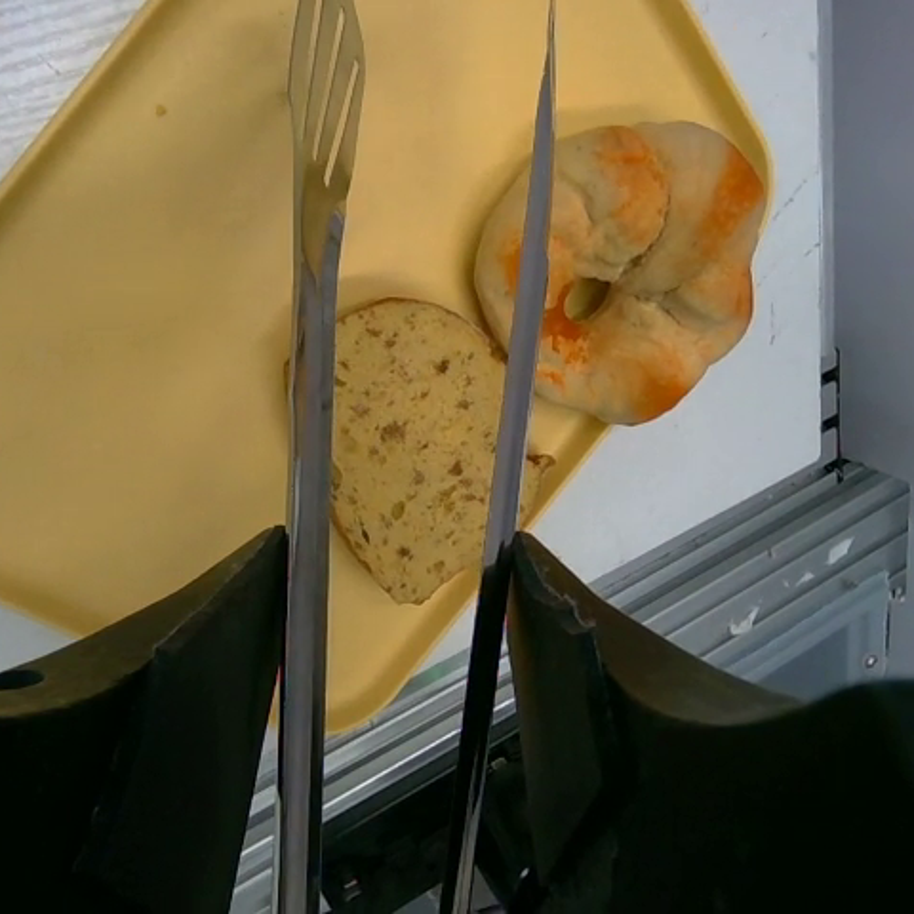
Were the orange blush seen at (635, 181) swapped with the speckled flat tan bread slice seen at (400, 448), would the orange blush seen at (635, 181) move toward the left side of the frame? yes
Suppose a calibration error shifted a marker from the speckled flat tan bread slice seen at (400, 448) to the orange blush seen at (635, 181). In which direction is the shift, right or left? right
